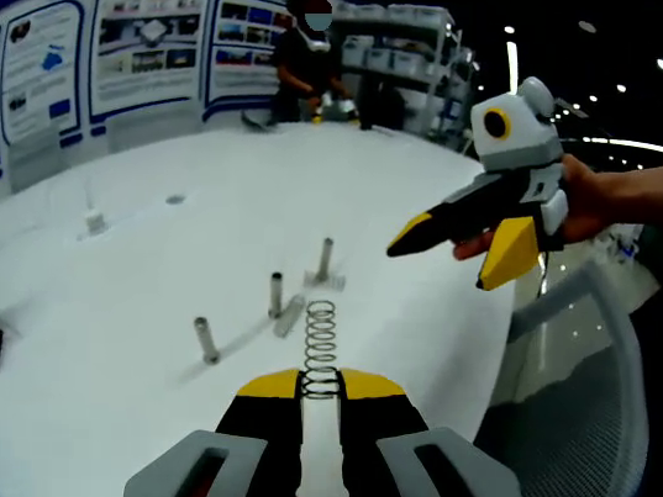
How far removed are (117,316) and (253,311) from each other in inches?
6.59

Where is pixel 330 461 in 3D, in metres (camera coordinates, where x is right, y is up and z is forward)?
(0.003, -0.172, 0.160)

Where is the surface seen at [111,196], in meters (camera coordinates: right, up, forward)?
(-0.486, 0.117, 0.424)

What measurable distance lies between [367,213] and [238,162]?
1.296 ft

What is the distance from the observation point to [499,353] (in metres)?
0.27

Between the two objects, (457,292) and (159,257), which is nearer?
(159,257)

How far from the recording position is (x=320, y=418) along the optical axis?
192 millimetres

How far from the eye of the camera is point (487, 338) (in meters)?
0.29

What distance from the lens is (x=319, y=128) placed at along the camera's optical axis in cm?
124.7

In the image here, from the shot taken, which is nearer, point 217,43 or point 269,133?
point 269,133

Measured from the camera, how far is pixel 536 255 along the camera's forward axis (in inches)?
4.35

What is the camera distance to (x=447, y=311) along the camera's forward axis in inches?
12.72

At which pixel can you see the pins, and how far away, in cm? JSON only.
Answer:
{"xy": [278, 295], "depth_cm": 25.7}

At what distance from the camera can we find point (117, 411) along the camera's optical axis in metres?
0.14

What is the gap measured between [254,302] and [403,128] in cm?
238.6

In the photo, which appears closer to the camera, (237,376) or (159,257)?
(237,376)

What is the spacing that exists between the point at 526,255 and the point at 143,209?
55.1 centimetres

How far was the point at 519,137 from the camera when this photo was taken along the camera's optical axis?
15.3 cm
